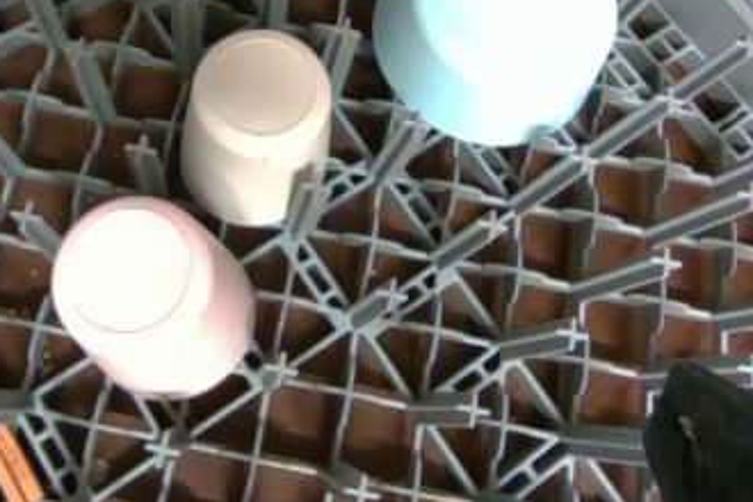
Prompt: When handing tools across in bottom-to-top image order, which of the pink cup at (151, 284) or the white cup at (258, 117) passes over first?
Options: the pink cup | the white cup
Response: the pink cup

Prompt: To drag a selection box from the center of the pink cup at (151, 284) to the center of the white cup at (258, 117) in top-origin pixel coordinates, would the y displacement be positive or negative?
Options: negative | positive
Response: negative

